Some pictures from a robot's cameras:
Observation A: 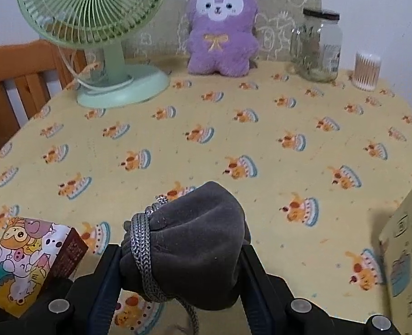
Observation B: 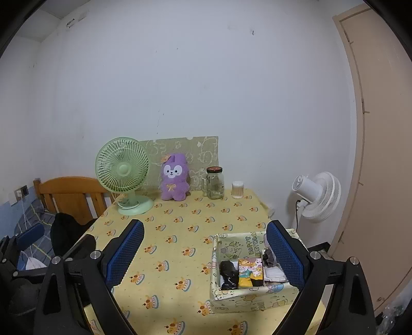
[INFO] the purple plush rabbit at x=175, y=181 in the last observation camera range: 72 centimetres
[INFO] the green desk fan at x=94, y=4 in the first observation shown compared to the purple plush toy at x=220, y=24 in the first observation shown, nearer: The green desk fan
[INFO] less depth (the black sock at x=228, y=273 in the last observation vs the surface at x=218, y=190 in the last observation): The black sock at x=228, y=273 in the last observation
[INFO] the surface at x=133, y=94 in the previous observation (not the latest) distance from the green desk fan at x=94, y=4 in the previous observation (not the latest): 17 centimetres
